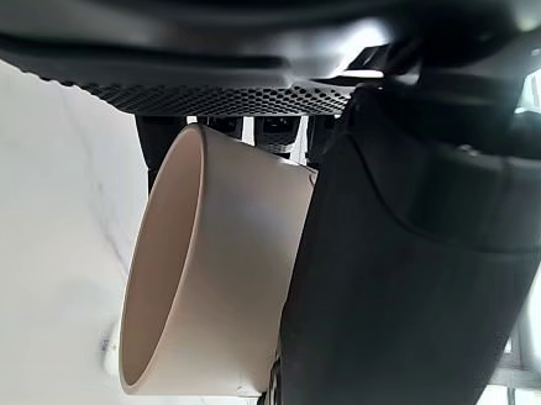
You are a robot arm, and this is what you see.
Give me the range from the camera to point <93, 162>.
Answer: It's roughly 55.9 cm from the lens.
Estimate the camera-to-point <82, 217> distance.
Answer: I'd estimate 53.8 cm.
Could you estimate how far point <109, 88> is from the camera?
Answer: It's about 7.4 cm away.
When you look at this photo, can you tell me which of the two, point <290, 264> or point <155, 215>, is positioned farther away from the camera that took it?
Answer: Point <155, 215> is the farther one.
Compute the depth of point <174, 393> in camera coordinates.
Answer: Estimated at 10.0 cm.
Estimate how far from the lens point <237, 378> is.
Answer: 9.9 cm, roughly.
